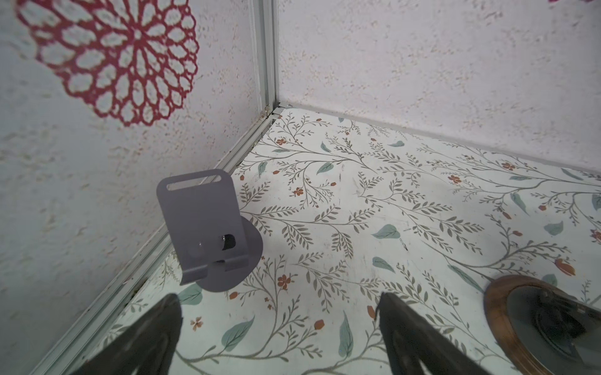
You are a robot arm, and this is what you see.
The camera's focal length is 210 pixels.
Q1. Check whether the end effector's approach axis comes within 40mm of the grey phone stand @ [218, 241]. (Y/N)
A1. N.

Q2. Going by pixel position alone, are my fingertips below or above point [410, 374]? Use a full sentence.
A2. The fingertips appear above point [410, 374] in the image.

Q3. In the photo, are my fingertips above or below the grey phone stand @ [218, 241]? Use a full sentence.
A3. The fingertips appear below the grey phone stand @ [218, 241] in the photo.

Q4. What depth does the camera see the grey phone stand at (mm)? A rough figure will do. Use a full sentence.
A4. The range from the camera to the grey phone stand is 182mm.

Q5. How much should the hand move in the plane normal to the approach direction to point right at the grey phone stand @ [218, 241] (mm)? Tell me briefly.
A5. Shift 54mm to the left and 34mm down.

